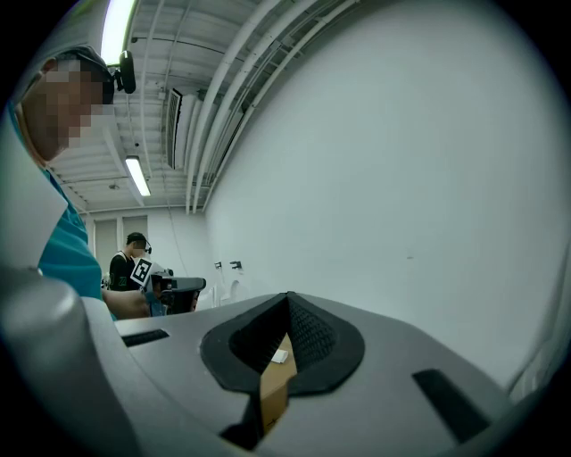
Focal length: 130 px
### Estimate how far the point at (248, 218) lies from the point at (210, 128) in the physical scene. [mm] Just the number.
1160

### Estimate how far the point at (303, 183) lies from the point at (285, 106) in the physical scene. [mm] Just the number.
672

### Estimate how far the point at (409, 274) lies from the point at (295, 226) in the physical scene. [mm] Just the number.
656

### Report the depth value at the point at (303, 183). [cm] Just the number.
78.9

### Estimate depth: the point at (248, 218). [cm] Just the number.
135.5

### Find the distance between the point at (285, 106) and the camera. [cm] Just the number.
83.3

